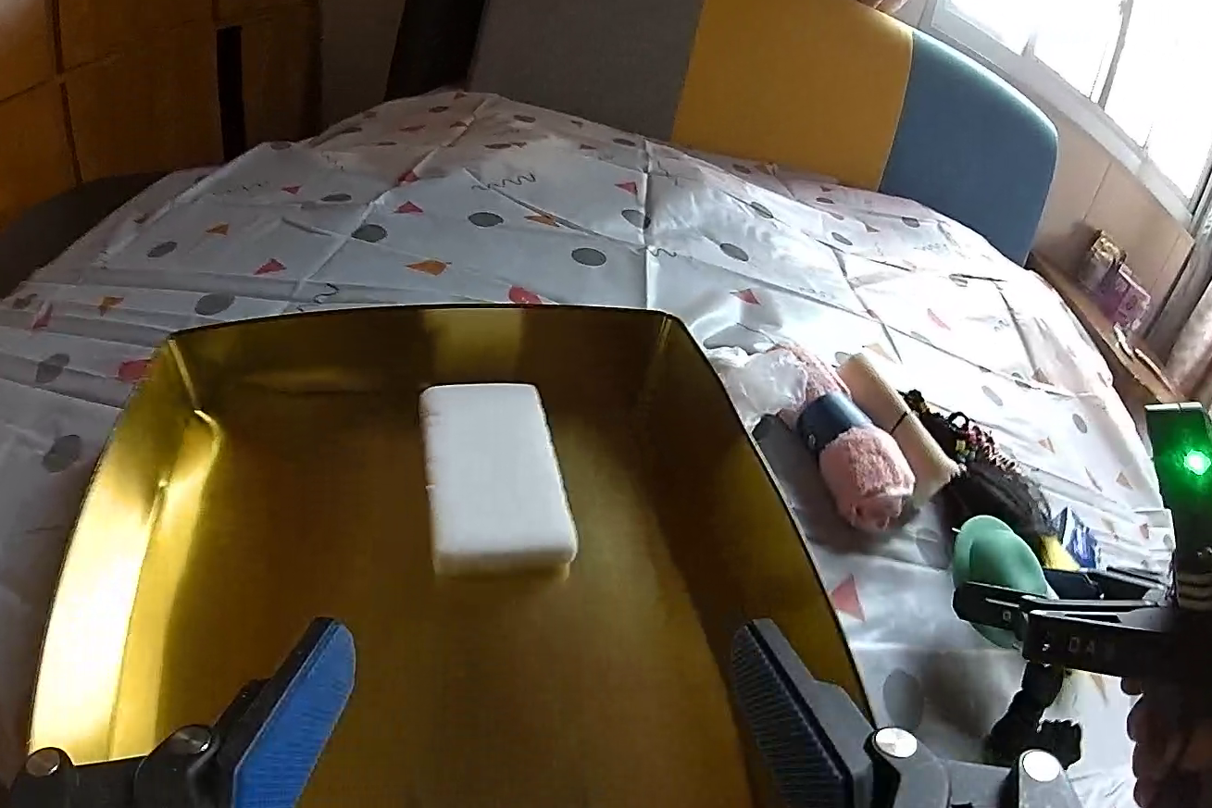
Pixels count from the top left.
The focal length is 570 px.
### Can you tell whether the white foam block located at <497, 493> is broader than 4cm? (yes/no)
yes

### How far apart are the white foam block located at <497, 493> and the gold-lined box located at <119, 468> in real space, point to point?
17cm

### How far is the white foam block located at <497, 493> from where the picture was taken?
23cm

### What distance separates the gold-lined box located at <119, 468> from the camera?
20cm

